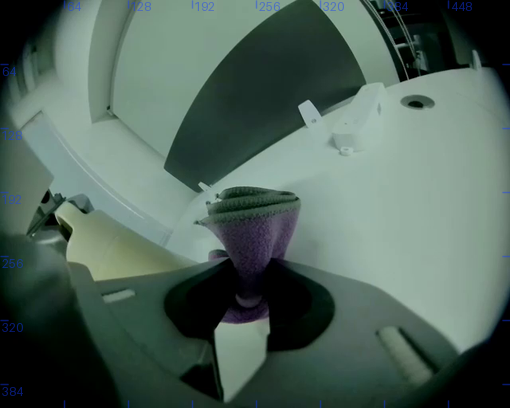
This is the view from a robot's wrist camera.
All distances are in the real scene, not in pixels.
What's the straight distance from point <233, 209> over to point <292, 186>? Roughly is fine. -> 131 mm
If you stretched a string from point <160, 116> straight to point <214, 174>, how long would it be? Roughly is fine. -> Straight line: 485 mm.
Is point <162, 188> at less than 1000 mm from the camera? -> Yes.
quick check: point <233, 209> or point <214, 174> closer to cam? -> Point <233, 209>, it seems.
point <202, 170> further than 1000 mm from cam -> No.
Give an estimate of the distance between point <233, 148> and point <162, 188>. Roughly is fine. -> 683 mm or so.
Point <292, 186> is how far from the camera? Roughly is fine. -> Approximately 191 mm.
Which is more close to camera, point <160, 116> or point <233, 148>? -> Point <233, 148> is in front.
